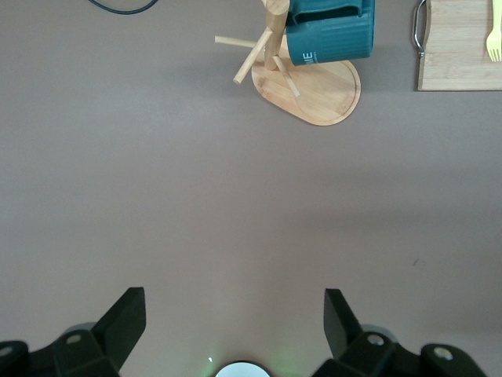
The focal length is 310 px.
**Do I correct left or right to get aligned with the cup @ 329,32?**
right

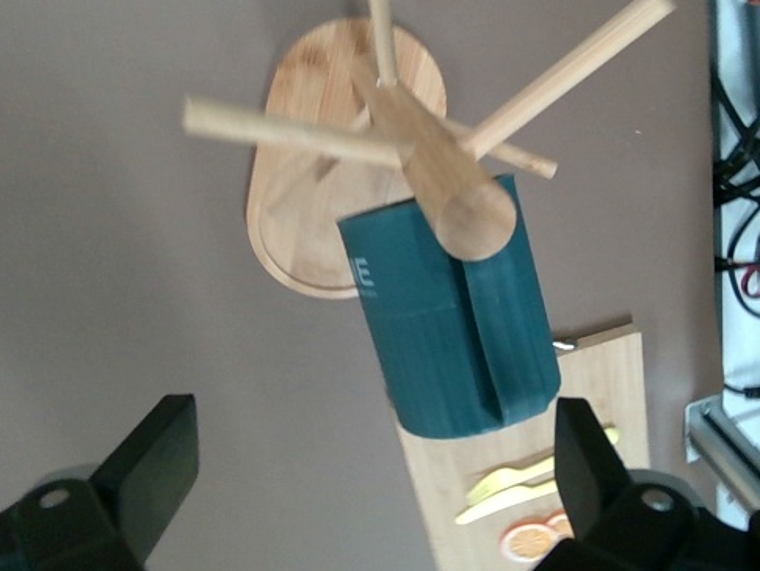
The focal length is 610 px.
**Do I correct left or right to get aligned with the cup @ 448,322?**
right

